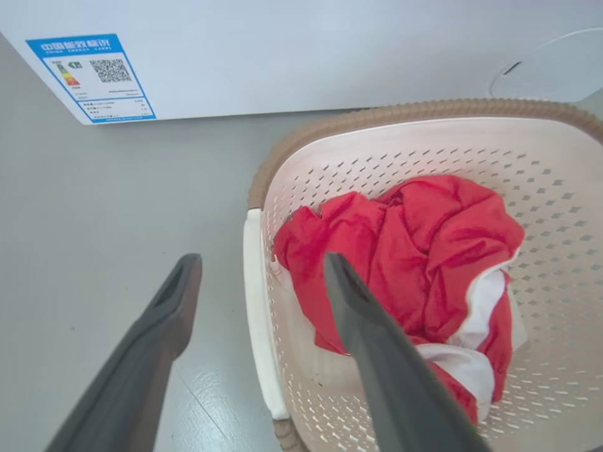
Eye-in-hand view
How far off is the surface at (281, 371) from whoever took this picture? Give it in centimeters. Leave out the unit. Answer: 18.0
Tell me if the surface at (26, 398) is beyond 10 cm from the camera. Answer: yes
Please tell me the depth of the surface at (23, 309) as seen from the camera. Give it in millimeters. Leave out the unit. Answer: 291
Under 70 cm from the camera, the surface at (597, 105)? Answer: yes
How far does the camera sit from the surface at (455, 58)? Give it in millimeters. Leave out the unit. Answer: 322
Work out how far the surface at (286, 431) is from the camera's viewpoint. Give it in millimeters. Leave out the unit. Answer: 169
